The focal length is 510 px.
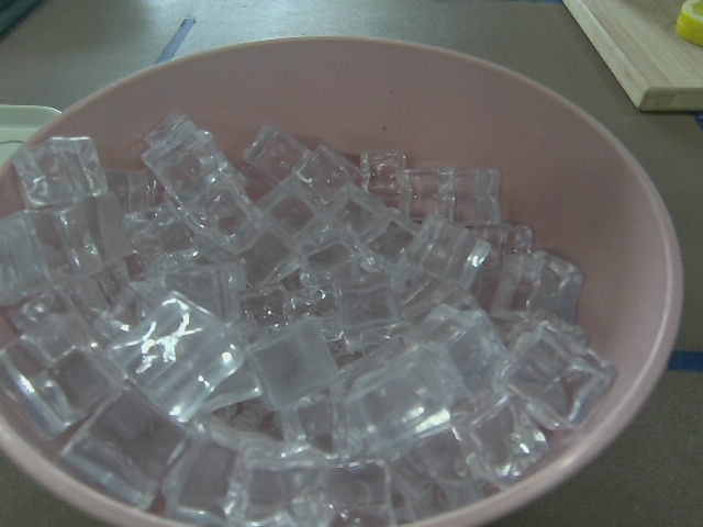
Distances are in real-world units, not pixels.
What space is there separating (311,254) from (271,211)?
0.024m

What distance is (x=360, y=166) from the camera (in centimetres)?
23.3

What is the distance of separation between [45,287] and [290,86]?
13.1 cm

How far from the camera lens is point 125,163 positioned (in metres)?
0.195

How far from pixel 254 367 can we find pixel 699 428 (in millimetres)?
182

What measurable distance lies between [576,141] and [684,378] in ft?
0.396

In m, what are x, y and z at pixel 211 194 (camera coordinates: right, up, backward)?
(-0.053, 0.027, -0.192)

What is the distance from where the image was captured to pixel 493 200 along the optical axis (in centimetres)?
20.8

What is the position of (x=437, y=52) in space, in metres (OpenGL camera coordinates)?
(0.035, 0.087, -0.208)

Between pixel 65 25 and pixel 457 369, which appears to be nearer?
pixel 457 369

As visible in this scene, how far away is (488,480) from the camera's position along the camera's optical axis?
4.70 inches

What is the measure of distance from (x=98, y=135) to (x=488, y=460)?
170 millimetres

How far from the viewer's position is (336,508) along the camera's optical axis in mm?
114

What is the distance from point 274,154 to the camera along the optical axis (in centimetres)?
22.4

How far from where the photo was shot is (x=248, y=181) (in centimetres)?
22.3

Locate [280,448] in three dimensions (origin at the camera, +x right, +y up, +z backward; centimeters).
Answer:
(-1.7, -4.3, -12.0)

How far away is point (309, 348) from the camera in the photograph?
0.487 feet

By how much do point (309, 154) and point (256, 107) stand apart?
31 millimetres

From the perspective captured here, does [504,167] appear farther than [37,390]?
Yes

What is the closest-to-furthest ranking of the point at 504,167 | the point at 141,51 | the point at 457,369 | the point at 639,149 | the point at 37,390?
1. the point at 37,390
2. the point at 457,369
3. the point at 504,167
4. the point at 639,149
5. the point at 141,51

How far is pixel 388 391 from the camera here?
0.449 ft

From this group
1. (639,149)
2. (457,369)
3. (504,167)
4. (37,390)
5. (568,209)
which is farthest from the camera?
(639,149)

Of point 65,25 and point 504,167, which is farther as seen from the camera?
point 65,25
